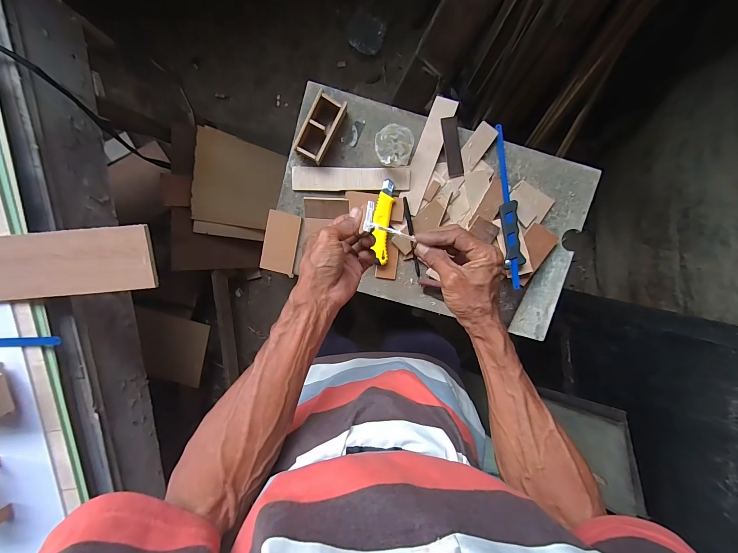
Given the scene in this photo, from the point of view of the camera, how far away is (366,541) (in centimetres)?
20.1

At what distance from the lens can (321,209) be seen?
57.3 centimetres

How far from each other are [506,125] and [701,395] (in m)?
0.86

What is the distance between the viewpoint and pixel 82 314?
51.9 cm

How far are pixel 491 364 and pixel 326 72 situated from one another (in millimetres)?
1143

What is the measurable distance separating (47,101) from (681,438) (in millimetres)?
1259

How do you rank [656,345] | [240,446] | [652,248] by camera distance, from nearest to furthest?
[240,446]
[656,345]
[652,248]

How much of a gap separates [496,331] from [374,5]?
1208mm

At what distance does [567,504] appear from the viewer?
29.7 centimetres

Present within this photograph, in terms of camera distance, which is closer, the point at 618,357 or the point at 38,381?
the point at 38,381

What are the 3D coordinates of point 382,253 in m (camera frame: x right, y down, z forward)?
(0.025, -0.044, 0.608)

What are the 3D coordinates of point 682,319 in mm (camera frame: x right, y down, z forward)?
(628, 87, 656)

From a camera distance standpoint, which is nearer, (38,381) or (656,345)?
(38,381)

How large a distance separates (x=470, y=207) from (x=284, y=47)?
0.94 m

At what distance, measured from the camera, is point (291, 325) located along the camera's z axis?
13.17 inches

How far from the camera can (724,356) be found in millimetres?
545

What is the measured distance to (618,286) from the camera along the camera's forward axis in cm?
109.2

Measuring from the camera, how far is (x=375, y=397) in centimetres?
37.1

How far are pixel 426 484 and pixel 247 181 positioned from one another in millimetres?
1007

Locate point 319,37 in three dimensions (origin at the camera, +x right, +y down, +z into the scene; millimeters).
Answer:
(-167, -804, 1104)

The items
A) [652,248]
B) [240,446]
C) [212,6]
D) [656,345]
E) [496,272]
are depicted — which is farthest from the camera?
[212,6]

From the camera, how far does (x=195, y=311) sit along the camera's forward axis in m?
1.11

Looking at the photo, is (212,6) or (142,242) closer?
(142,242)
